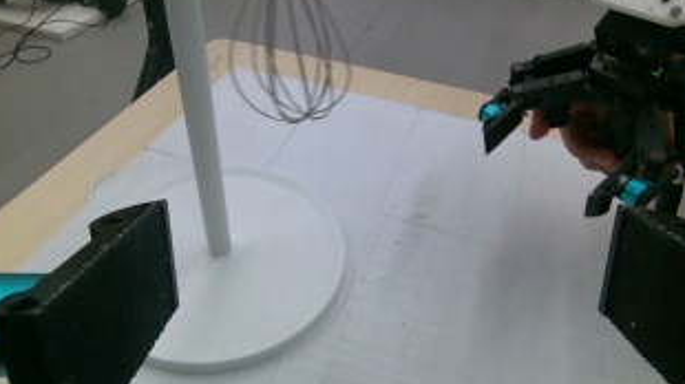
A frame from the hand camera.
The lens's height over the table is 31.8 centimeters.
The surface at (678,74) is 18.5 centimeters above the table.
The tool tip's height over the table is 23.6 centimeters.
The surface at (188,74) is 17.2 centimeters above the table.
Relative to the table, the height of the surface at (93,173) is 0.0 centimeters.
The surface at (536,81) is 15.2 centimeters above the table.
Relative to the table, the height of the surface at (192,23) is 20.3 centimeters.
